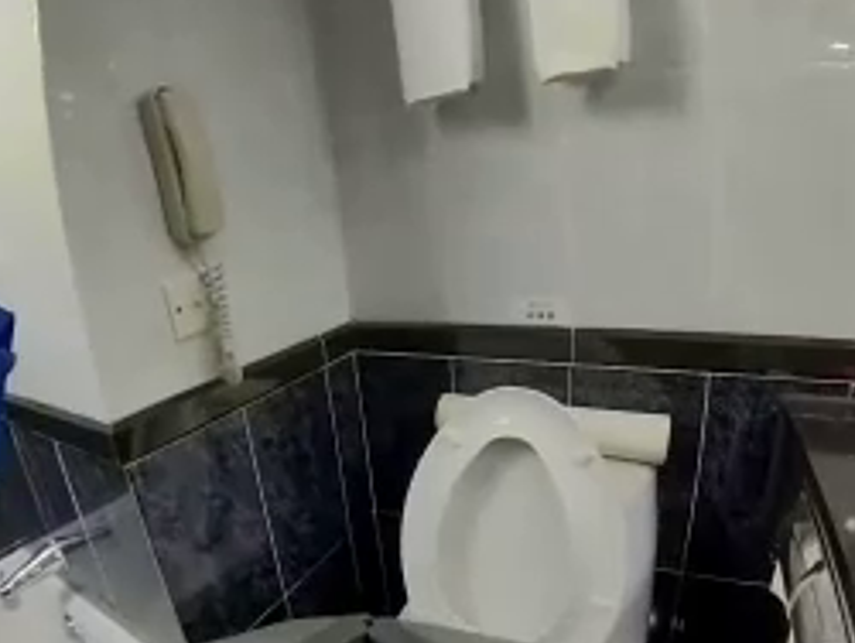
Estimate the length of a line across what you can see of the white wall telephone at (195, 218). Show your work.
Physical span ≈ 43.5 cm
Endpoints: (164, 86), (235, 382)
Apparent span = sqrt((235 - 164)^2 + (382 - 86)^2) = 304 px
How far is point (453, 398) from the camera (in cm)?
97.3
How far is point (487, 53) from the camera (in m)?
0.779
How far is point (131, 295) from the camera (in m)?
0.658
